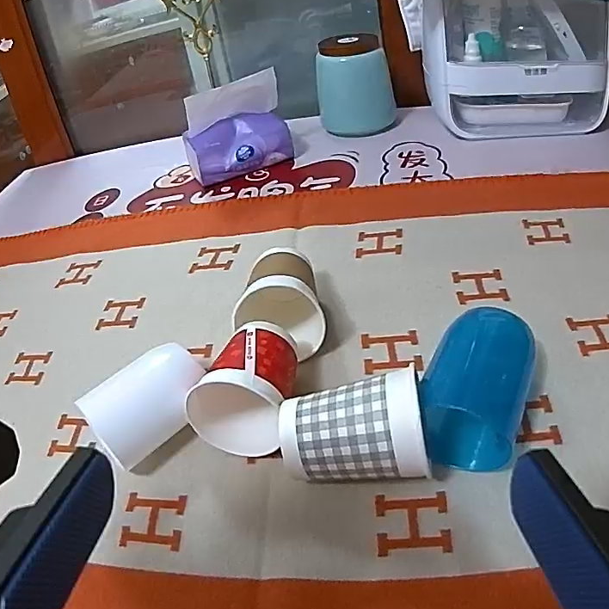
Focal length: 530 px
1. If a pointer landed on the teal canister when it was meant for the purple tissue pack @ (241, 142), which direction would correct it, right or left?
left
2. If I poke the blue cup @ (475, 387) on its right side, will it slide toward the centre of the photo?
yes
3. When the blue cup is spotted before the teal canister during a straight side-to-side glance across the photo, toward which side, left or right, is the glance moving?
left
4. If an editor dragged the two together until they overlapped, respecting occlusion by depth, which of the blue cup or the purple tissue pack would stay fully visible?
the blue cup
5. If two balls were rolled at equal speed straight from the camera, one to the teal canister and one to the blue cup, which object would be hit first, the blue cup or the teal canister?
the blue cup
